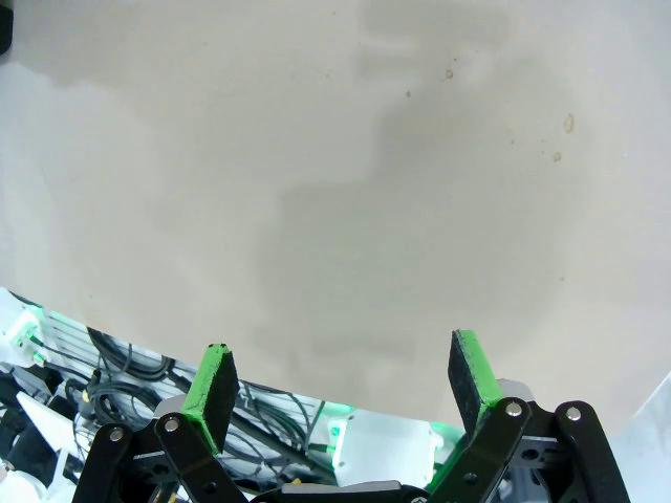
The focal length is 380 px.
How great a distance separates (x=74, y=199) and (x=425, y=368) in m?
0.339

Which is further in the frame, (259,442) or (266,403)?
(259,442)

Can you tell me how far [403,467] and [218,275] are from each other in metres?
0.375

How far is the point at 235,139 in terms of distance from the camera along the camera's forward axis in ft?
0.763

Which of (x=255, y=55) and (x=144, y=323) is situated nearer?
(x=255, y=55)

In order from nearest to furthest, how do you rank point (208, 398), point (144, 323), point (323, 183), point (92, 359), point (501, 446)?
point (501, 446), point (208, 398), point (323, 183), point (144, 323), point (92, 359)

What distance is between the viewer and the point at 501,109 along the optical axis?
194 mm

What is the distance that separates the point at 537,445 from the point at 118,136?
305 millimetres

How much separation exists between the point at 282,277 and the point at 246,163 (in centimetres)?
8.8

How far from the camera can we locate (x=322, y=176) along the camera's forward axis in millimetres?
236

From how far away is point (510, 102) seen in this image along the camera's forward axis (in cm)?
19.0

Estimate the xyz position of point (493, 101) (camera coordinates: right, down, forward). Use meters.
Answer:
(0.089, -0.091, 0.192)

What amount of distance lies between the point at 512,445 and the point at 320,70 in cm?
20.5

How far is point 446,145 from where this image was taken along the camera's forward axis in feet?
0.694

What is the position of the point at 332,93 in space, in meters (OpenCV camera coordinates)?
(-0.002, -0.097, 0.208)

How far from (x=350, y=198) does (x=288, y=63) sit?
3.65 inches

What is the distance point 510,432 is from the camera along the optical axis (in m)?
0.076

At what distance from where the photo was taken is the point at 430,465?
0.503 m

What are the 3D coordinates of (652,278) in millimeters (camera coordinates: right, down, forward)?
(243, 13, 222)

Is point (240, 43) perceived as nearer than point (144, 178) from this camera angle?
Yes

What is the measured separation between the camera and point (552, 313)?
0.836 feet

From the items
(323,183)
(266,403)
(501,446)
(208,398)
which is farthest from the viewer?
(266,403)

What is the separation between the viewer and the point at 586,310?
0.812 feet
